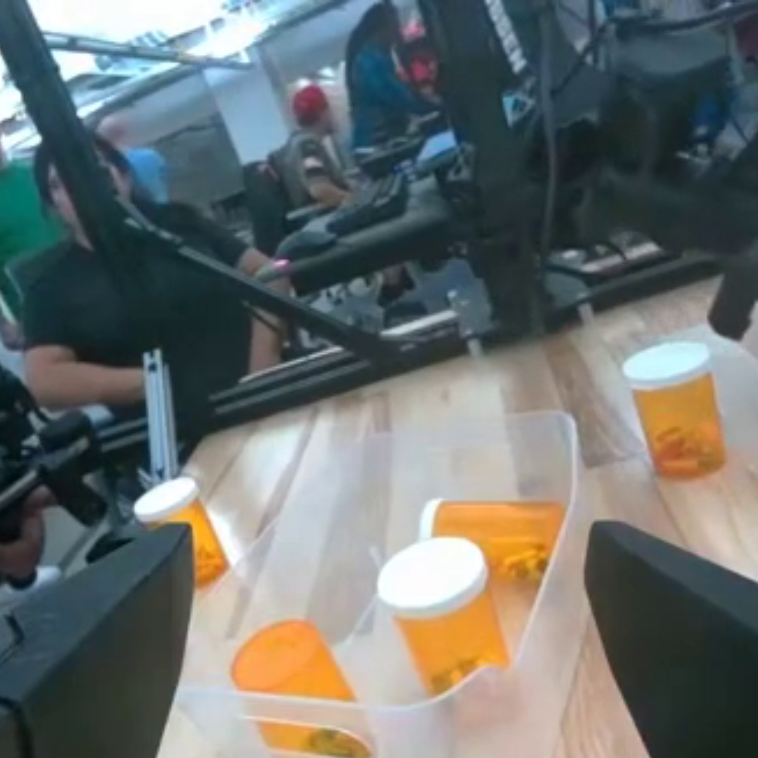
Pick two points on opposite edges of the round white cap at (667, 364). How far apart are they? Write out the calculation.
True span: about 4.4 cm
Opposite edges: (626, 378), (707, 351)
Span in the image = sqrt((707 - 626)^2 + (378 - 351)^2) = 85 px
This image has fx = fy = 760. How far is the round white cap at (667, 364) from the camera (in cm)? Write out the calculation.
Depth = focal length * true span / span in the image = 760 * 4.4 / 85 = 39.3 cm
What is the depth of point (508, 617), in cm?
36.2
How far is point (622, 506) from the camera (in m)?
0.421
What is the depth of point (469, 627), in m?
0.292
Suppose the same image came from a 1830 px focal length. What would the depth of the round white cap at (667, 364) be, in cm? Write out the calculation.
Depth = focal length * true span / span in the image = 1830 * 4.4 / 85 = 94.7 cm
